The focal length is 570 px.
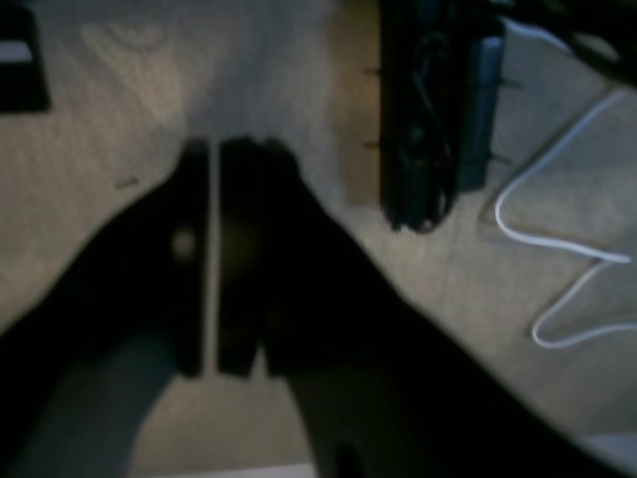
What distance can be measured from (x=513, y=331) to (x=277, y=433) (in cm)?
46.5

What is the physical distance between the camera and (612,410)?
3.917 feet

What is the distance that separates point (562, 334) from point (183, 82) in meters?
0.759

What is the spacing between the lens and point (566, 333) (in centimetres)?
103.8

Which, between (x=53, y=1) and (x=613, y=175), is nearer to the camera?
(x=53, y=1)

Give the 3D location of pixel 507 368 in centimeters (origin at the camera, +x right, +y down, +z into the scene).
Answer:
(32.2, 22.4, 107.3)

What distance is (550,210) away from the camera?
0.869m

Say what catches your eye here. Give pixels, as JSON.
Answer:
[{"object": "loose white cable", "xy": [575, 246]}]

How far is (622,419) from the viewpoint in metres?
1.219

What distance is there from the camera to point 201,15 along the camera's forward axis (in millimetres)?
620

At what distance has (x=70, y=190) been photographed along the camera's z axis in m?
0.727

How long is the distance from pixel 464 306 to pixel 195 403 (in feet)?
1.622

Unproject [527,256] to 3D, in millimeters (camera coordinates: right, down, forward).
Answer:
(306, 24, 915)

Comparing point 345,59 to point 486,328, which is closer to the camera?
point 345,59

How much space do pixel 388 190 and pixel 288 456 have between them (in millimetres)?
649

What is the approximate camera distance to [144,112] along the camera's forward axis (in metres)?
0.678

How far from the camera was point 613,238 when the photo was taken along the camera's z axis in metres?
0.919
